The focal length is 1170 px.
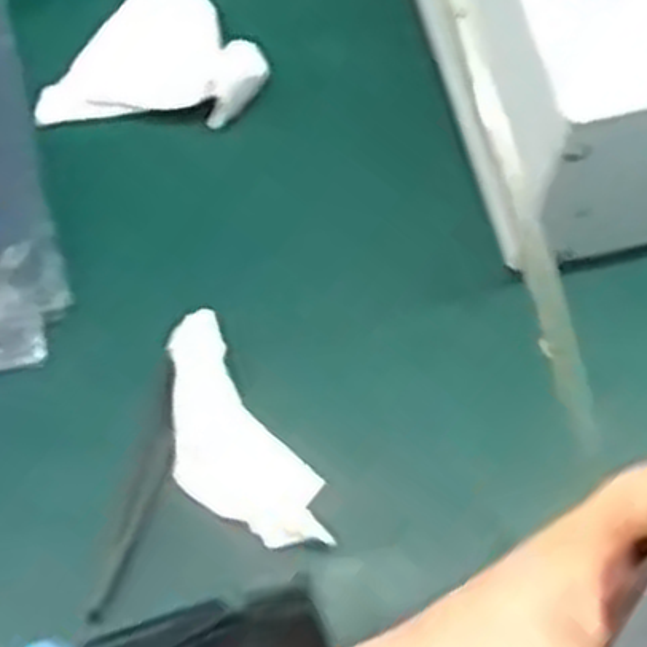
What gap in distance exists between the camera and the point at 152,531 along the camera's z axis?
398mm

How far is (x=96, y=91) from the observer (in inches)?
18.64

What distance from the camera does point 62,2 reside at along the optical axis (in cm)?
49.5

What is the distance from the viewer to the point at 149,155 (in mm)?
463

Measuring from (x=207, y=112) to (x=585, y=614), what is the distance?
0.269 metres

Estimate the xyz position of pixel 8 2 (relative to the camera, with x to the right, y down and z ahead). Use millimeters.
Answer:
(-129, -131, 486)

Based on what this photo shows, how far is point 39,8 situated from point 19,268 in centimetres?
12.3

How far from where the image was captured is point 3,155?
0.450 meters

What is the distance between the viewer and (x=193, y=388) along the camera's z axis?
0.413m

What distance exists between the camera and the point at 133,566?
39.3cm

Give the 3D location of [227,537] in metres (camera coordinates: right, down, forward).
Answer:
(-0.033, 0.074, 0.400)

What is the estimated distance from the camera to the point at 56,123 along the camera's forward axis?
1.535 ft

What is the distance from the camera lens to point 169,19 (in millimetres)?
488

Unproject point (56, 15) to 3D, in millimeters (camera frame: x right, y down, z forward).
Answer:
(-111, -127, 490)
